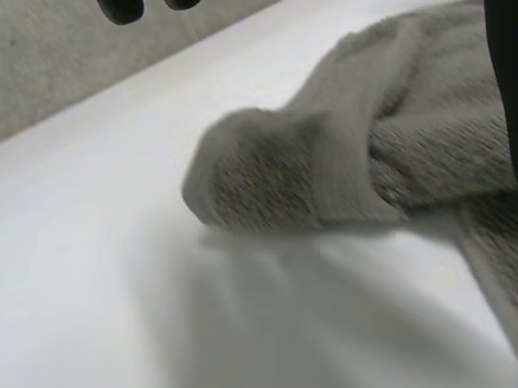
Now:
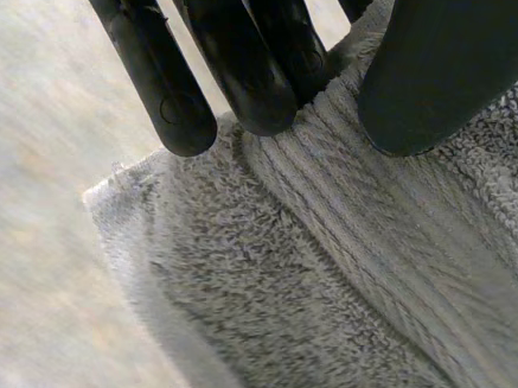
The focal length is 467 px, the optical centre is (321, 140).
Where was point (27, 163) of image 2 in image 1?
out of view
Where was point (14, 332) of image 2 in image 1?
out of view
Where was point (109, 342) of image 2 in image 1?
out of view
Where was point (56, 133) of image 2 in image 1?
out of view
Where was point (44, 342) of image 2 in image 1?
out of view
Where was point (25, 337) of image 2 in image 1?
out of view
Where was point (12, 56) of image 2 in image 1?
out of view
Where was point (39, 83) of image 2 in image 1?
out of view
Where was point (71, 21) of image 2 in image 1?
out of view
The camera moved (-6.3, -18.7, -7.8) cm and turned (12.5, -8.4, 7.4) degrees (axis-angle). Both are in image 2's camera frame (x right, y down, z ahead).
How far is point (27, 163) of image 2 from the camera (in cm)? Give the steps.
Same point in image 1: out of view, so can't triangulate
Estimated depth ≈ 59.7 cm
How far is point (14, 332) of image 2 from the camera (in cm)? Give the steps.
Same point in image 1: out of view, so can't triangulate
Estimated depth ≈ 57.0 cm
